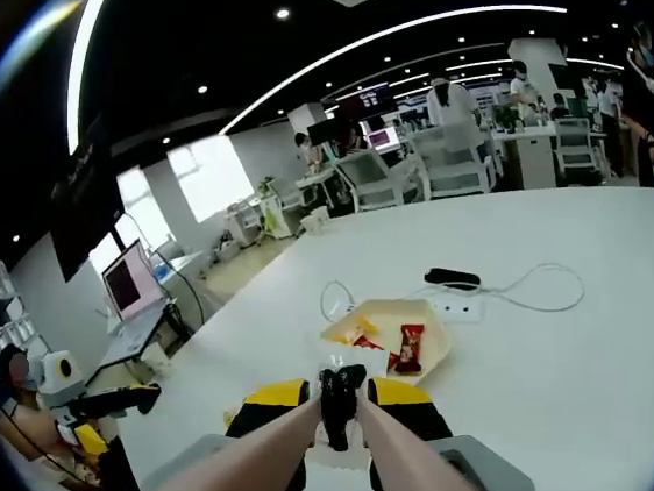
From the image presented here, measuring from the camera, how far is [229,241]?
4.785 m

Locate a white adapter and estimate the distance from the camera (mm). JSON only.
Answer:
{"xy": [466, 307], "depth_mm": 354}

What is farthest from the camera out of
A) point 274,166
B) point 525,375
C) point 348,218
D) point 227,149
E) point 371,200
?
point 274,166

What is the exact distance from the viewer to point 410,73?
5.188 meters

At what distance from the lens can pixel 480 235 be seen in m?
0.527

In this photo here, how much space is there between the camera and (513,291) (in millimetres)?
329

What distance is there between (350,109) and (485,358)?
2.730m

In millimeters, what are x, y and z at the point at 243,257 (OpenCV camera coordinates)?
(-1487, 202, 4214)

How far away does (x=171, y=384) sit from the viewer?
1.512 ft

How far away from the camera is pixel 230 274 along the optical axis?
371.1 cm

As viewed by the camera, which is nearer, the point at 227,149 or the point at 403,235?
the point at 403,235

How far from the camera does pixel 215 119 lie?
13.407 ft

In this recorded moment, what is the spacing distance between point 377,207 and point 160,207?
425.4cm

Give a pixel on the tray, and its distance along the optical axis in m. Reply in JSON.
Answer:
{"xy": [431, 342], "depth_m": 0.319}

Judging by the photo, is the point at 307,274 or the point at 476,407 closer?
the point at 476,407

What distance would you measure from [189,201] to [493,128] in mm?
5371

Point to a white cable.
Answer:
[539,283]

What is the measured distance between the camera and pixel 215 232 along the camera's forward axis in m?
4.897

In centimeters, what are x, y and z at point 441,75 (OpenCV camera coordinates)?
(95.5, -151.1, 158.2)

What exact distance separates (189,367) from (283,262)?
50.8cm
